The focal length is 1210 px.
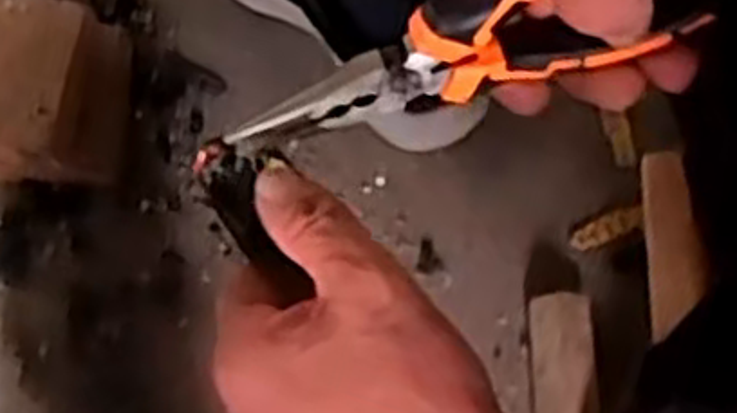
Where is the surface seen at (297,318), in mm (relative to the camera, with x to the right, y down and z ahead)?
(-22, 34, 363)

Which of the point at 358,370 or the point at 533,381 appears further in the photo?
the point at 533,381

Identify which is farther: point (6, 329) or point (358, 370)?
point (6, 329)

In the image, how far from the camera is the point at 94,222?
0.788 meters

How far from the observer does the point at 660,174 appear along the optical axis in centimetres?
50.4

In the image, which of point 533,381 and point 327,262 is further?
point 533,381

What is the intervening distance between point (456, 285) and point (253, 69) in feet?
0.656

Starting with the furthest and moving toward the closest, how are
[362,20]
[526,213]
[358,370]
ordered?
1. [526,213]
2. [362,20]
3. [358,370]

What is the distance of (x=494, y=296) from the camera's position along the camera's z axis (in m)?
0.788

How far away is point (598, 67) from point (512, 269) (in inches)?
16.21

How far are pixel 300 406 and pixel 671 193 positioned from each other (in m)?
0.215

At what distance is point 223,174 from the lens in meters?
0.393

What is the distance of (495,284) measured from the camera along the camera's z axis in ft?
2.593

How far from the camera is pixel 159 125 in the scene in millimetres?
807

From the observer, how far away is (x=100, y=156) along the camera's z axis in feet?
2.569

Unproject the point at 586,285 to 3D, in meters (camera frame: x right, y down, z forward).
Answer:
(0.140, 0.052, 0.795)

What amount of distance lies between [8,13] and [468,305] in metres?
0.342

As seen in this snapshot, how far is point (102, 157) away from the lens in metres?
0.784

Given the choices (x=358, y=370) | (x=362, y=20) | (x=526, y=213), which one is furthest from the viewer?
(x=526, y=213)

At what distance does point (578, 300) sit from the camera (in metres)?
0.775

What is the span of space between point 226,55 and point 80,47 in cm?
10.4

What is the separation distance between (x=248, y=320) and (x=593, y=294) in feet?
1.520

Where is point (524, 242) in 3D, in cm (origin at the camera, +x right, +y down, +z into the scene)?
(10.1, 2.4, 80.3)
